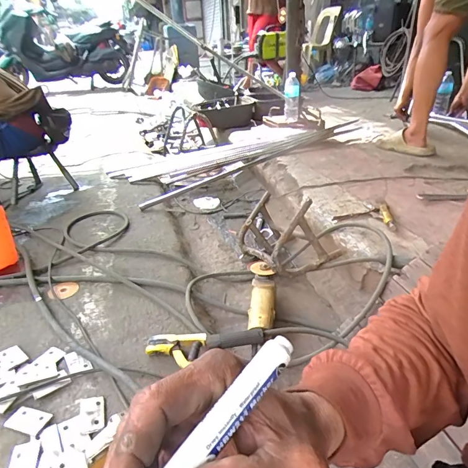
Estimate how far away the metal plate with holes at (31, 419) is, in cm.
61.0
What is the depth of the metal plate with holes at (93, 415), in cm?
62.7
